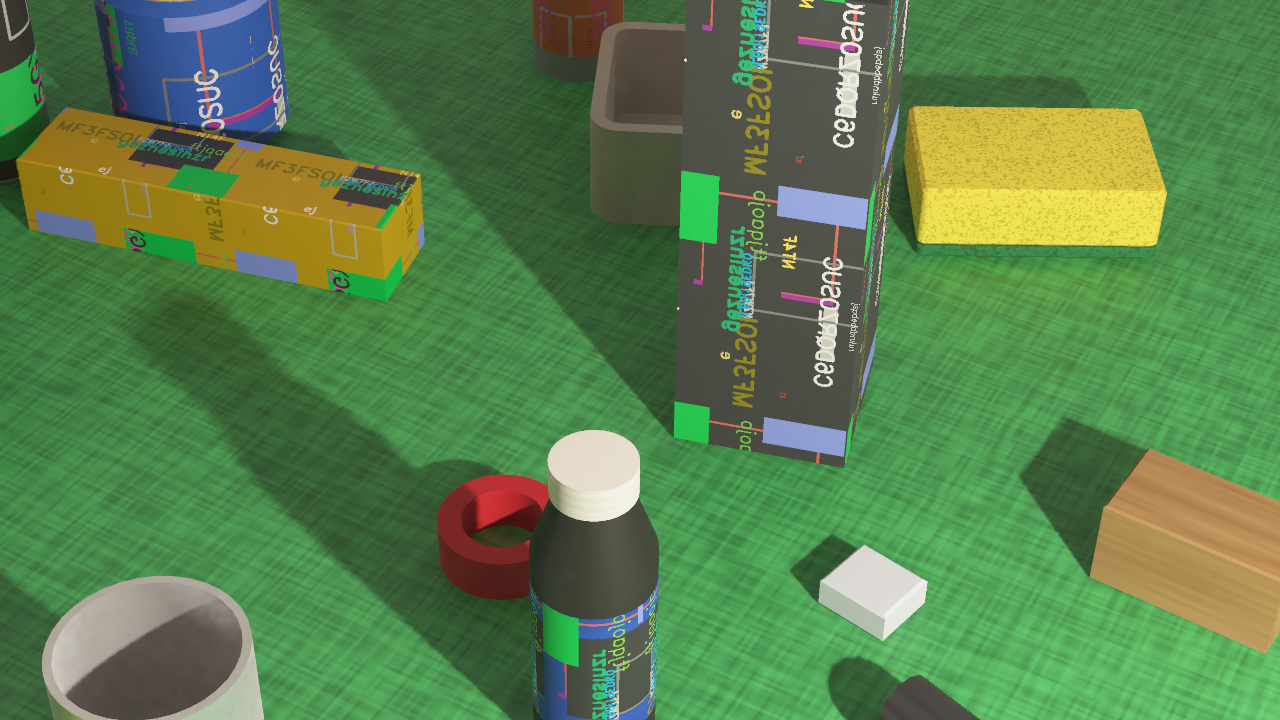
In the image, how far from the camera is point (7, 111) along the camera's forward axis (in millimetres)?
1019

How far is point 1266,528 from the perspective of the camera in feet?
2.671

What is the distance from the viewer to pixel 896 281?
0.994 m

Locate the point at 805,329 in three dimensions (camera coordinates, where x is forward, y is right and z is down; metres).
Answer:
(0.855, 0.065, -0.012)

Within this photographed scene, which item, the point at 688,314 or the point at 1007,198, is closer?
the point at 688,314

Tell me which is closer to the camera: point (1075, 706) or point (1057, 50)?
point (1075, 706)

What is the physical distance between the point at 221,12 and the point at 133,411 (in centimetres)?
20.3

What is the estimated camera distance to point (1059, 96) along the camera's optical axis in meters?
1.117

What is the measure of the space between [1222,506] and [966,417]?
0.131 metres

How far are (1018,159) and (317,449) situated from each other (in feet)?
1.146

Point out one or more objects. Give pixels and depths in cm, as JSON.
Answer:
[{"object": "box", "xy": [224, 202], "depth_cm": 96.9}]

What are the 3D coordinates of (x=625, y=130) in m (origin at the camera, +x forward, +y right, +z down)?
(0.994, -0.007, -0.104)

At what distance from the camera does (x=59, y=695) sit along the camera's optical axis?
68.1 cm

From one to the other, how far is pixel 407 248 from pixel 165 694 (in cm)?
29.5

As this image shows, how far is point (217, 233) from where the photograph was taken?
3.222ft

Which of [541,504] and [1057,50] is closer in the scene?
[541,504]

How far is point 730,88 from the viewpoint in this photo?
79.5 cm

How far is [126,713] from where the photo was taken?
751 millimetres
